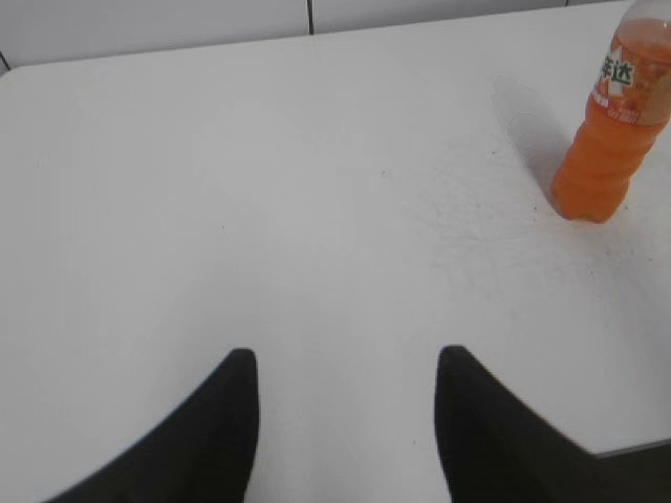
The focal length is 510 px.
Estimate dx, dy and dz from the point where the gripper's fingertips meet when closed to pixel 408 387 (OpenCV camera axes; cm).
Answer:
(5.1, 7.7, 26.0)

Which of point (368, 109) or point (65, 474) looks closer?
point (65, 474)

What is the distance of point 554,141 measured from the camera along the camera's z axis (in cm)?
55.2

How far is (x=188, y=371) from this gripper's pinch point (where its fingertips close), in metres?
0.304

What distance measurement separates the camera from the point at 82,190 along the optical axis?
52.2cm

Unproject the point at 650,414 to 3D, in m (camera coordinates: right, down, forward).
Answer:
(0.220, 0.126, 0.364)

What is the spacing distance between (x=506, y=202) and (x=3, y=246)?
0.471m

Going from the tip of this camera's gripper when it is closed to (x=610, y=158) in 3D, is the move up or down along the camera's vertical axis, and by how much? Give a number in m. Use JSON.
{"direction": "up", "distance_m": 0.097}

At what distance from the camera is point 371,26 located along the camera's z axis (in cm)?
74.4

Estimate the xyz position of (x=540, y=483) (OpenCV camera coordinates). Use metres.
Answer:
(0.027, 0.033, 0.069)

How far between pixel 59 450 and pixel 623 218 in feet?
1.640

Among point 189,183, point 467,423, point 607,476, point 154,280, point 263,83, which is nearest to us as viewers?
point 607,476

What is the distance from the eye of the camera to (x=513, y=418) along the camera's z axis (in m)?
0.086

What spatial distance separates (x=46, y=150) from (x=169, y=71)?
0.180m

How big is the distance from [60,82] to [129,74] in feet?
0.276

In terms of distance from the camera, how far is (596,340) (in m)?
0.402

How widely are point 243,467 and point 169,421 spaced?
0.083ft

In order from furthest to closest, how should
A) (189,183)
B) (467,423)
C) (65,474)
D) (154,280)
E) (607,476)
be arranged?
(189,183) → (154,280) → (65,474) → (467,423) → (607,476)

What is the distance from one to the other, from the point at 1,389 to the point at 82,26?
1.541ft

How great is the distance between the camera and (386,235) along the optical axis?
47.5cm

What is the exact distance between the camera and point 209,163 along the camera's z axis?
543 mm

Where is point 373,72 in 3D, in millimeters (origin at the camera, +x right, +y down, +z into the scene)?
(48, -202, 645)

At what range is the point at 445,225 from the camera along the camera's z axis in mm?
481

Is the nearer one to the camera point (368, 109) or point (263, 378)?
point (263, 378)

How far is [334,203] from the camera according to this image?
502mm

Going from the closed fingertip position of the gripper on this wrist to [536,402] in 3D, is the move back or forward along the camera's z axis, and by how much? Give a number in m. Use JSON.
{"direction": "forward", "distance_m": 0.251}

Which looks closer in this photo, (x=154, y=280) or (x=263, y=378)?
(x=263, y=378)
